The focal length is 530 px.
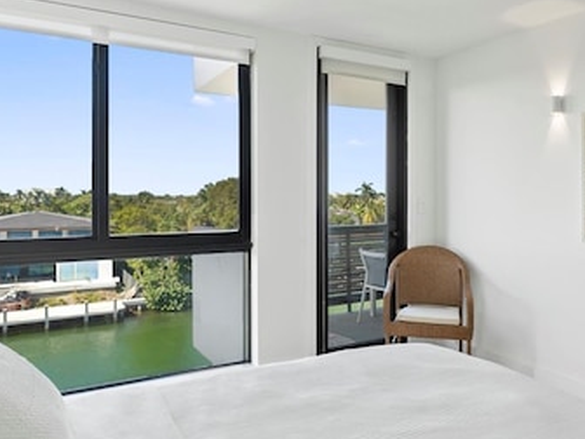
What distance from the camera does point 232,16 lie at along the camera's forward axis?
135 inches

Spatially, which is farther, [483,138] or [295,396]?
[483,138]

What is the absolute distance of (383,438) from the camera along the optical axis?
155 cm

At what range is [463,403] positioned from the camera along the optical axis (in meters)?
1.78

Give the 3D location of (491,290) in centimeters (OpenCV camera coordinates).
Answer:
(151, 53, 392)

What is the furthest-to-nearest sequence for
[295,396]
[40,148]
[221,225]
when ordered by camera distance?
[221,225] → [40,148] → [295,396]

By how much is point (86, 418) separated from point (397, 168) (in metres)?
3.23

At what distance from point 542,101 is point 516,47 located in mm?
473

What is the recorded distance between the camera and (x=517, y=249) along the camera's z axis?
371 cm

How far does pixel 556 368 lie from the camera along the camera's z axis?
3445mm

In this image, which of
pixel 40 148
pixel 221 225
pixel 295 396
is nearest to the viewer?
pixel 295 396

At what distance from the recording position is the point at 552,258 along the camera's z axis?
3452 millimetres

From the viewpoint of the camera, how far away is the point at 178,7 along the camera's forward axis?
3.30m

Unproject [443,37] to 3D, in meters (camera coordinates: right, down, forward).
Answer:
(1.12, -1.35, 3.81)

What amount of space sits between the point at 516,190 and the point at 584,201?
0.54 meters

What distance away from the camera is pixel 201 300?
3749mm

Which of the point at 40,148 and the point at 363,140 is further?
the point at 363,140

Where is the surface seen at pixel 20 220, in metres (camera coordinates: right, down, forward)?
(-1.54, 0.00, 3.13)

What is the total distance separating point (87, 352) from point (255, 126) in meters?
1.81

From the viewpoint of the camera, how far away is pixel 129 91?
3400mm

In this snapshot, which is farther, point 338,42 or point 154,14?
point 338,42

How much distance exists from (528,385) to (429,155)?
8.98 ft

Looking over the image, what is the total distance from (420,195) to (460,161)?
433 mm
